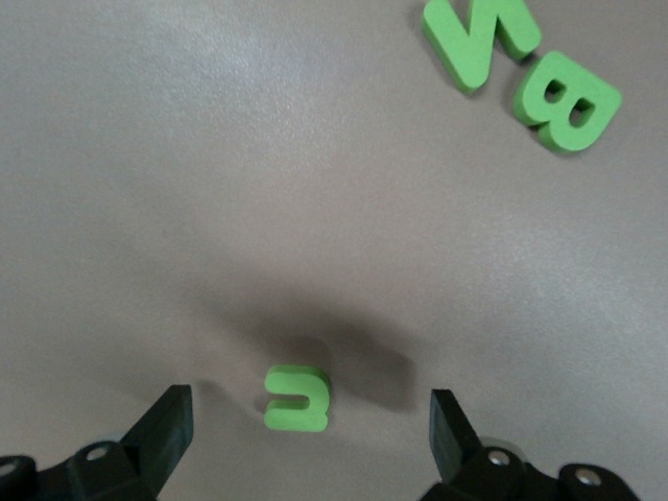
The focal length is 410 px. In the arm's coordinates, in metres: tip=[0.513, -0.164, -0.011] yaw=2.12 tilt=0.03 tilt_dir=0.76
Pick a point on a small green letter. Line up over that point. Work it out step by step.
Small green letter: at (317, 399)
Spot straight below the gripper: (311, 407)
Gap right in the picture ≈ 0.003 m
Gap up in the picture ≈ 0.011 m
Picture right, in the arm's axes = (cos(yaw), sin(yaw)) = (cos(2.12), sin(2.12)) = (-0.522, 0.853)
Picture up, in the arm's axes = (-sin(yaw), cos(yaw)) = (-0.853, -0.522)
Move = gap right × picture right + gap up × picture up = 0.003 × (-0.522, 0.853) + 0.011 × (-0.853, -0.522) = (-0.011, -0.003) m
New position = tip + move = (0.513, -0.164) + (-0.011, -0.003) = (0.502, -0.167) m
Distance to move = √((-0.011)² + (-0.003)²) = 0.011 m
Already lined up (within 0.02 m)? 0.011 < 0.02, so yes
